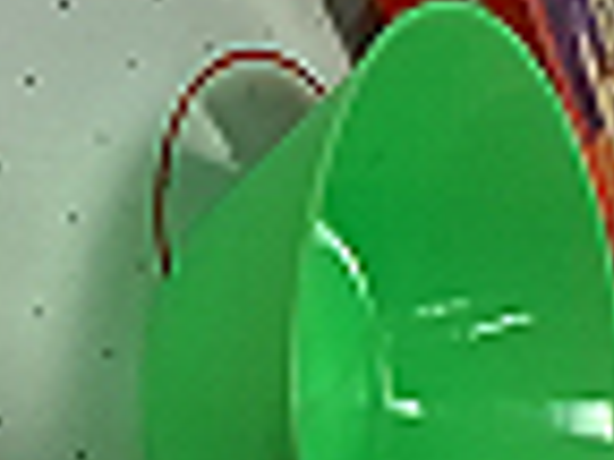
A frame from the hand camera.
[request] How far does the camera sit from the spot at pixel x=396, y=251?
[reply] approx. 293 mm
[request] is the spot at pixel x=515, y=166 further away than 100 mm from cam
[reply] yep
[request] Which object has the greater depth, the spot at pixel x=464, y=242 or the spot at pixel x=55, y=447?
[reply] the spot at pixel x=464, y=242
